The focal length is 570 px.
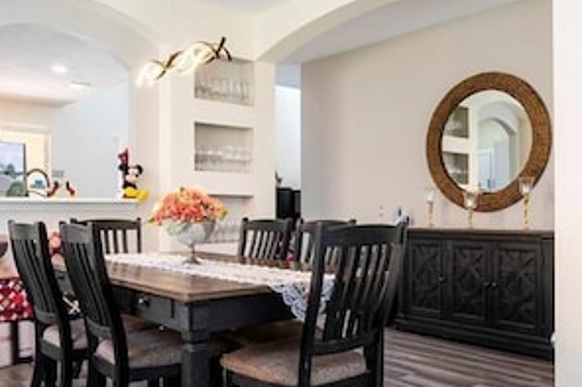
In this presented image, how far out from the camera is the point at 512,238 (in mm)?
4105

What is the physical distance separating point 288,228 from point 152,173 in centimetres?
199

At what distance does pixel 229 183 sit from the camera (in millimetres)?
5150

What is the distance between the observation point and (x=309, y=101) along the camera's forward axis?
22.2ft

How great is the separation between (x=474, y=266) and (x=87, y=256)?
306cm

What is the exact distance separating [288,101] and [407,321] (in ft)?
16.2

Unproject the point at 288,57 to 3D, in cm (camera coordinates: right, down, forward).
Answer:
(-2, -136, 577)

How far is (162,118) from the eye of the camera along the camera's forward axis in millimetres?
4921

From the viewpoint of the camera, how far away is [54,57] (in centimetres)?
631

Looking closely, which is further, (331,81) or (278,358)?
(331,81)

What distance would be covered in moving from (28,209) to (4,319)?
0.85m

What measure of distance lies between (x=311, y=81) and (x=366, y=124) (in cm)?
103

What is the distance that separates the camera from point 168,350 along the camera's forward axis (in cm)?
238

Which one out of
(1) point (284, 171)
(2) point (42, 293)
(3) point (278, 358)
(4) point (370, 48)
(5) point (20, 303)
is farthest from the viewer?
(1) point (284, 171)

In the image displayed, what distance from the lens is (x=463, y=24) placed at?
5192 millimetres

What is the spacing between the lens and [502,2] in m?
4.81

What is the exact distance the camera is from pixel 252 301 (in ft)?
7.10

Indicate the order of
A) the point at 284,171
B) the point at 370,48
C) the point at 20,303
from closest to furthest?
the point at 20,303 → the point at 370,48 → the point at 284,171

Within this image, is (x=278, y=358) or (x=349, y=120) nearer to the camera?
(x=278, y=358)

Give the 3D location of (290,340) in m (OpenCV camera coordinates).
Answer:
(0.00, 0.63, 2.43)

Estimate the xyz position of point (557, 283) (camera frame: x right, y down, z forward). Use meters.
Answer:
(1.45, 0.49, 3.04)

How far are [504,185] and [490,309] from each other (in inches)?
45.7

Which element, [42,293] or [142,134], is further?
[142,134]
